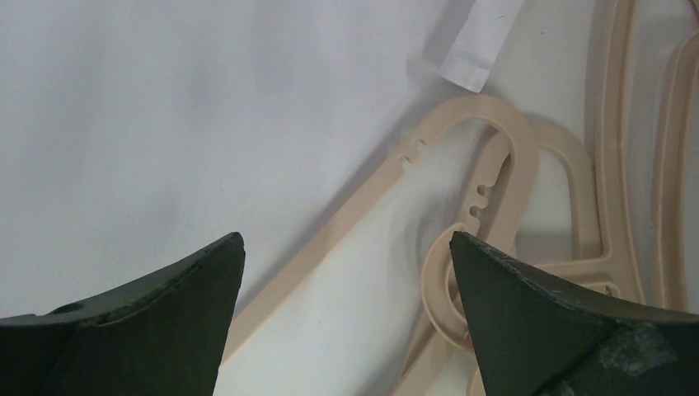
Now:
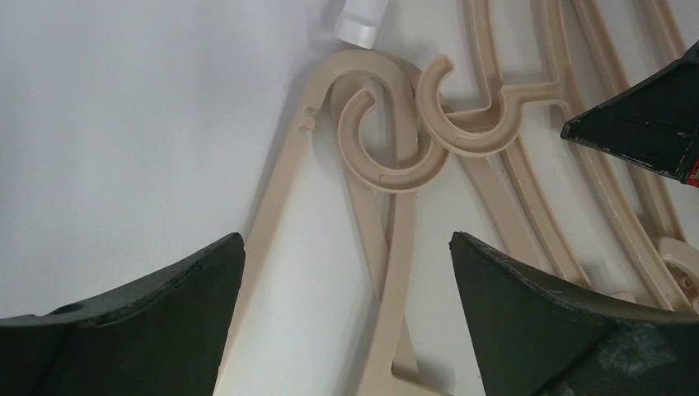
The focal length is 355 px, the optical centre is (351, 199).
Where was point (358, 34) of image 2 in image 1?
[469, 76]
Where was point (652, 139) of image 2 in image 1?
moved
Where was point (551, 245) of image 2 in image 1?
hidden
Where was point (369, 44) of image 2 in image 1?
[477, 89]
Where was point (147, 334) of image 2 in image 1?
on the gripper
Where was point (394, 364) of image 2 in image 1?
out of view
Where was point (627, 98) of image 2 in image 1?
moved
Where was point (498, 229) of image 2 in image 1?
hidden
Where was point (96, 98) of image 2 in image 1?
[183, 112]
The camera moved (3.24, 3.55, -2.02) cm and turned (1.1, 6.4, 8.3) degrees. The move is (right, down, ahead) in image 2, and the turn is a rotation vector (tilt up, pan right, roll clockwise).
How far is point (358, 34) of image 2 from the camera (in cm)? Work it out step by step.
Same point in image 1: (469, 76)
Lens distortion: small
Corrected for the turn = (469, 76) rotated by (-1.1, -6.4, -8.3) degrees = (408, 74)
Shift in x = 408 - 358 = 50 px
Pixels from centre = 408 - 351 = 57 px
Depth = (focal length × move right - pixels from centre × move ahead) / shift = (355 × 3.24 - 57 × (-2.02)) / 50 = (1150.2 - (-115.14)) / 50 = 1265.34 / 50 = 25.3 cm
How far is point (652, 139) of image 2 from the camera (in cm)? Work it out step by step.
Same point in image 1: it moved, so can't triangulate
Depth ≈ 21.3 cm
